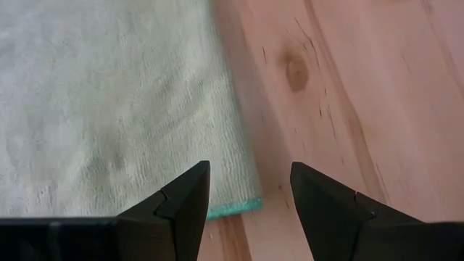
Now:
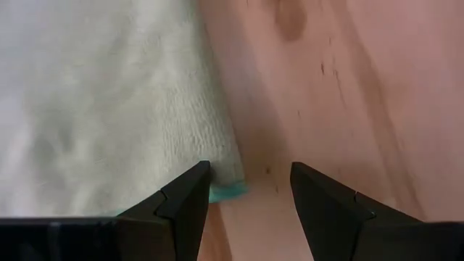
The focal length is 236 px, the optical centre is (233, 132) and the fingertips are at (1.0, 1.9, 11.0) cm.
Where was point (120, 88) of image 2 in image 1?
[166, 122]
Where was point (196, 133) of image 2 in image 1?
[228, 158]
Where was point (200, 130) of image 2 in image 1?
[231, 156]
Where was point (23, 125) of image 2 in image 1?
[82, 146]
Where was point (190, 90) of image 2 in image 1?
[224, 126]
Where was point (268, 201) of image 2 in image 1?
[280, 214]
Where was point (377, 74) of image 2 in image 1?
[359, 119]
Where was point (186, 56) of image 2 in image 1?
[222, 101]
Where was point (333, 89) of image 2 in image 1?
[328, 129]
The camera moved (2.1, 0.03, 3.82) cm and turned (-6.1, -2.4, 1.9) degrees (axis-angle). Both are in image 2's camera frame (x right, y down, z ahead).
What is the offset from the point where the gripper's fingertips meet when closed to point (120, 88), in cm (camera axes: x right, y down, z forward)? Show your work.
Match in image 1: (166, 122)
Lens distortion: small
Corrected for the turn = (166, 122) rotated by (6.1, 2.4, -1.9) degrees = (175, 99)
Parallax in x = 175 - 120 = 55 px
Pixels from centre = 175 - 233 = -58 px
Depth = (focal length * move right - pixels from centre * move ahead) / parallax = (236 * 2.1 - (-58) * 3.82) / 55 = (495.6 - (-221.56)) / 55 = 717.16 / 55 = 13.0 cm
Right of the camera = (x - centre x) * depth / focal length = (120 - 233) * 13.0 / 236 = -6.2 cm
Down from the camera = (y - centre y) * depth / focal length = (88 - 132) * 13.0 / 236 = -2.4 cm
Offset = (right, down, depth) - fingertips = (-6.2, -2.4, 13.0) - (1.0, 1.9, 11.0) = (-7.2, -4.3, 2.0) cm
Between the fingers? no
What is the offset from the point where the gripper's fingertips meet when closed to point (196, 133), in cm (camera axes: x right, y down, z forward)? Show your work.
Match in image 1: (228, 158)
Lens distortion: small
Corrected for the turn = (228, 158) rotated by (6.1, 2.4, -1.9) degrees = (238, 133)
Parallax in x = 238 - 196 = 42 px
Pixels from centre = 238 - 233 = 5 px
Depth = (focal length * move right - pixels from centre * move ahead) / parallax = (236 * 2.1 - 5 * 3.82) / 42 = (495.6 - 19.1) / 42 = 476.5 / 42 = 11.3 cm
Right of the camera = (x - centre x) * depth / focal length = (196 - 233) * 11.3 / 236 = -1.8 cm
Down from the camera = (y - centre y) * depth / focal length = (133 - 132) * 11.3 / 236 = 0.0 cm
Offset = (right, down, depth) - fingertips = (-1.8, 0.0, 11.3) - (1.0, 1.9, 11.0) = (-2.8, -1.9, 0.3) cm
Between the fingers? maybe
